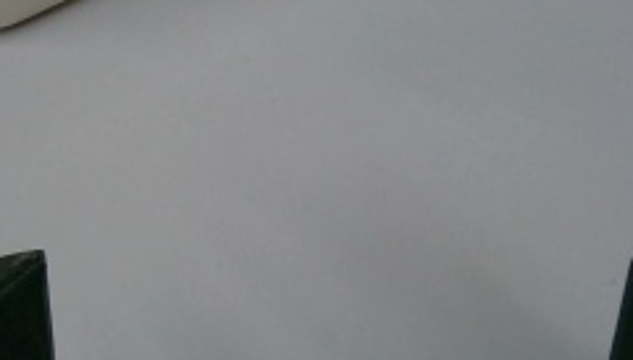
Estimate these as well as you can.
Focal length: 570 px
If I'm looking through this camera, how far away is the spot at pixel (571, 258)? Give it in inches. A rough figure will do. 7 inches
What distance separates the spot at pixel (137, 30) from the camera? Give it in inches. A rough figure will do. 12 inches
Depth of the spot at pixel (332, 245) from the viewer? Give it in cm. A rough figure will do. 20 centimeters
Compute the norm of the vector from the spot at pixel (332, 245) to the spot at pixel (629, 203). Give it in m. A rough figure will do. 0.10 meters
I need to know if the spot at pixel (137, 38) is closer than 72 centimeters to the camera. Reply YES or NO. YES
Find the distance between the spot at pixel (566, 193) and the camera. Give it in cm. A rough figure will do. 21 centimeters
